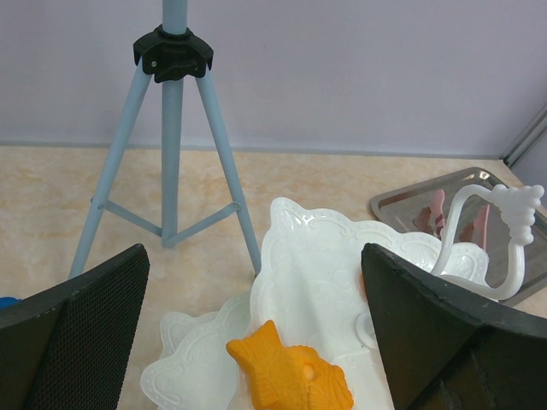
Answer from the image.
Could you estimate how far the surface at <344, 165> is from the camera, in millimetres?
Approximately 737 mm.

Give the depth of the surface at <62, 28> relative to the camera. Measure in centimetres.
It's 50 cm away.

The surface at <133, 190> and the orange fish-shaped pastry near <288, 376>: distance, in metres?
approx 0.48 m

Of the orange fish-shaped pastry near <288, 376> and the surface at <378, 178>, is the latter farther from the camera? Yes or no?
yes

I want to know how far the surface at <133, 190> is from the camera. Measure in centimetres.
The depth is 58 cm.

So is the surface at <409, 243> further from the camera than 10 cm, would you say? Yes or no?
yes

